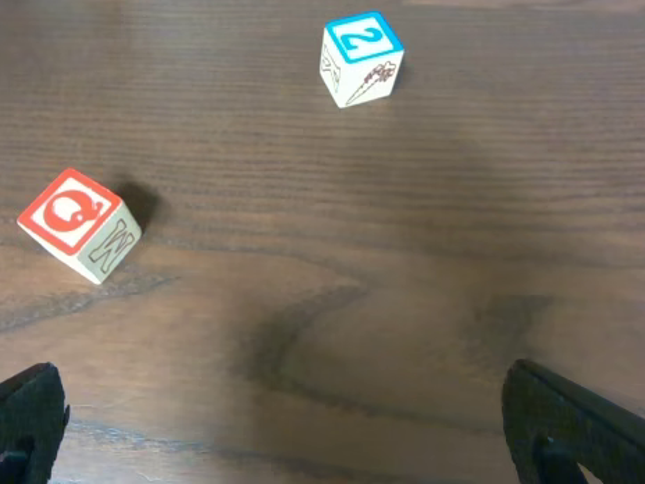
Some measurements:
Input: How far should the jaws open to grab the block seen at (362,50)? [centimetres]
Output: 4.2 cm.
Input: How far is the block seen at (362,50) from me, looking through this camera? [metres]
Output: 0.208 m.
